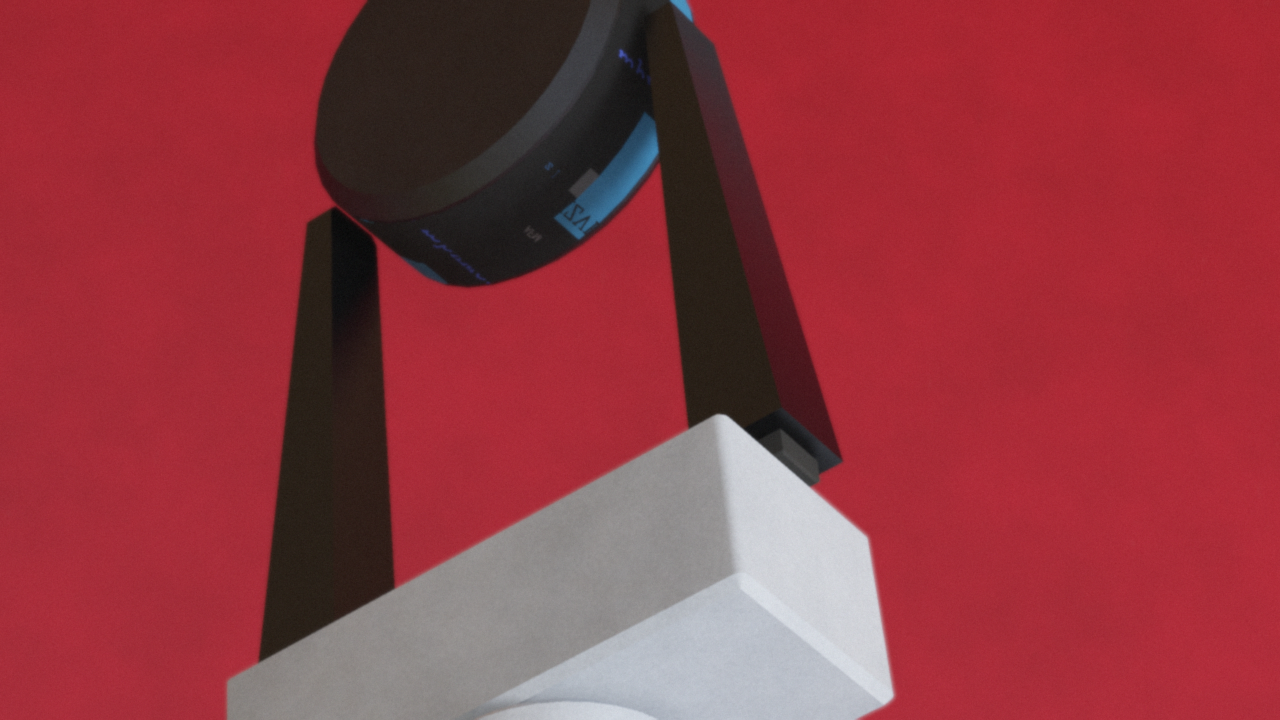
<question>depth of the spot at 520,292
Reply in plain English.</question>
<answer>From the lens, the spot at 520,292 is about 4.9 ft away.</answer>
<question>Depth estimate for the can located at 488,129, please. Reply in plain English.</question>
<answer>From the look of it, the can located at 488,129 is 2.2 ft from the camera.</answer>
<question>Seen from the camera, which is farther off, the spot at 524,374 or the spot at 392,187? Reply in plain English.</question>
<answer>Out of the spot at 524,374 and the spot at 392,187, the one further from the camera is the spot at 524,374.</answer>
